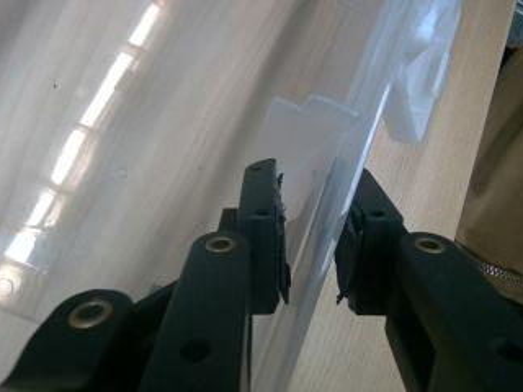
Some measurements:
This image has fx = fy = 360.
the depth at point <45, 247> in inches? Just the number. -> 6.3
What depth does the camera see point <250, 162> at in inches? Just the number. -> 7.0
What depth would a depth sensor at the camera report for point <95, 114> in inches? Just the number. -> 6.8
Can you tell how far point <105, 152> is from the camera in inches? Just the number. -> 6.7
how far is it point <296, 28> to point <45, 247>
Give it in inches. Just the number. -> 6.6
In this picture, how far from the camera is point <56, 303> in inches? Just the number. -> 6.2
Has point <296, 28> got more than 3.8 in of space between it and the camera? Yes or no? -> yes
How much distance separates the camera from point <12, 66> in inches? Just the number. -> 6.7
